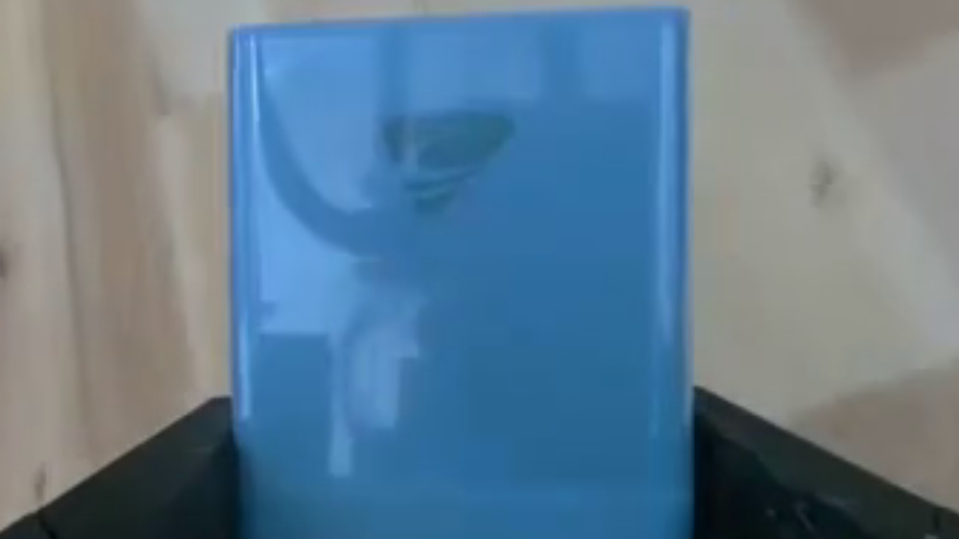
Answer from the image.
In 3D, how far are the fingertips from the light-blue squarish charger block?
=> 31 millimeters.
